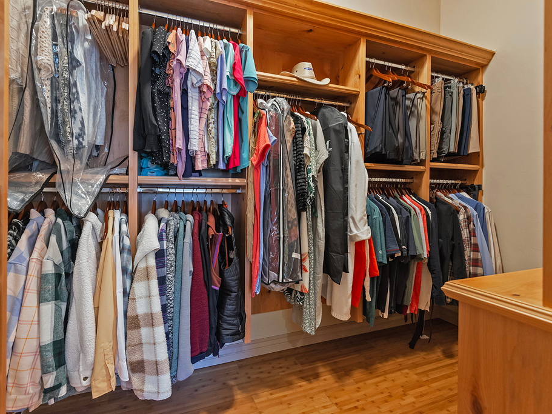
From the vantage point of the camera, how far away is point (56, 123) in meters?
1.18

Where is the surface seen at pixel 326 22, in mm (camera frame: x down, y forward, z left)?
(-1174, 1758, -323)

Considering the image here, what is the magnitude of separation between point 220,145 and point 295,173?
1.46 feet

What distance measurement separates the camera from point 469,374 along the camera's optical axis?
608 mm

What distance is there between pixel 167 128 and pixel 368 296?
1.52 meters

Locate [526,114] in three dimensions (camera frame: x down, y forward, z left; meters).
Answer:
(-0.69, 2.08, -1.87)

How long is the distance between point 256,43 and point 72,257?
1.81 m

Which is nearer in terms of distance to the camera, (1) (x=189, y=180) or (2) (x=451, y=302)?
(1) (x=189, y=180)

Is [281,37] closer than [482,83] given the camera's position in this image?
Yes

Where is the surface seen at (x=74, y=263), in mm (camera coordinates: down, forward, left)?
(253, 1239, 907)

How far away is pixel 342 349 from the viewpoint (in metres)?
2.14

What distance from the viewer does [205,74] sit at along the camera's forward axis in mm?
1385

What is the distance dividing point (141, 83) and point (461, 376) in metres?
1.62

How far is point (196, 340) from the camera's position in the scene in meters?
1.40

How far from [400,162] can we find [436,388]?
4.89ft

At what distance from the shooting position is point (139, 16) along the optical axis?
1571mm

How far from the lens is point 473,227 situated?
6.76 ft

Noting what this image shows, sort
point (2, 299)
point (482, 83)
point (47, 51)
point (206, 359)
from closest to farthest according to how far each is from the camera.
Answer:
1. point (2, 299)
2. point (47, 51)
3. point (206, 359)
4. point (482, 83)

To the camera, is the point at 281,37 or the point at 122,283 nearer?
the point at 122,283

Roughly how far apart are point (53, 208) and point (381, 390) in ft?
6.84

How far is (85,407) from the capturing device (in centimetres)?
150

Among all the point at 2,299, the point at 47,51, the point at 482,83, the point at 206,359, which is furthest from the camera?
the point at 482,83

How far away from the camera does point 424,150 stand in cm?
206
